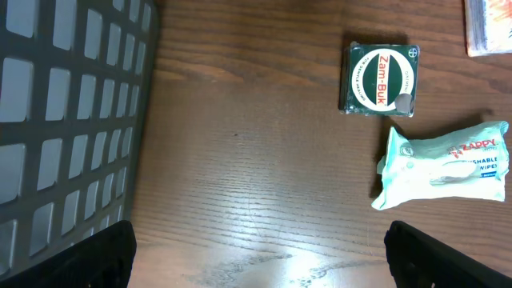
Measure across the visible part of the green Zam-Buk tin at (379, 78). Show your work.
Actual size ~ 6.1 cm
Edge pixels: (378, 113), (380, 44)
Size in pixels = sqrt((380 - 378)**2 + (113 - 44)**2) = 69 px
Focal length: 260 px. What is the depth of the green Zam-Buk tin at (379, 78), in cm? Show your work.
Distance = focal length * actual size / size in pixels = 260 * 6.1 / 69 = 23.0 cm
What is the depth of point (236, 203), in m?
0.28
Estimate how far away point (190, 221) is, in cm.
28.4
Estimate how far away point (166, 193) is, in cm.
28.3
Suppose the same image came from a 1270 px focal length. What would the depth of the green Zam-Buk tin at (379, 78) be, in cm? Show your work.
Distance = focal length * actual size / size in pixels = 1270 * 6.1 / 69 = 112.3 cm
